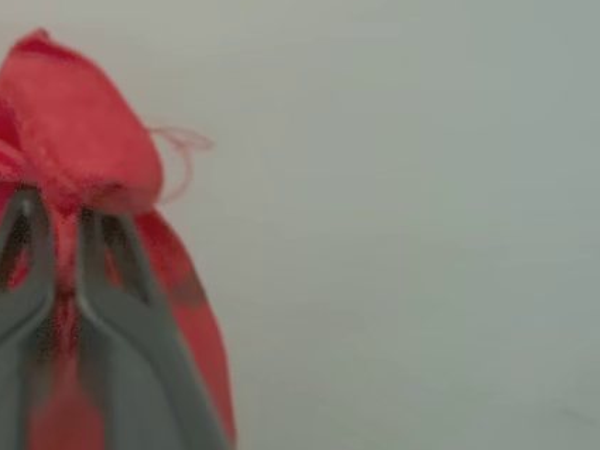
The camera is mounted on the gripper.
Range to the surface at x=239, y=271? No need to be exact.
about 29 centimetres

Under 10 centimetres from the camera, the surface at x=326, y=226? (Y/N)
N

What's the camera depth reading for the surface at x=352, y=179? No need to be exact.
about 27 centimetres

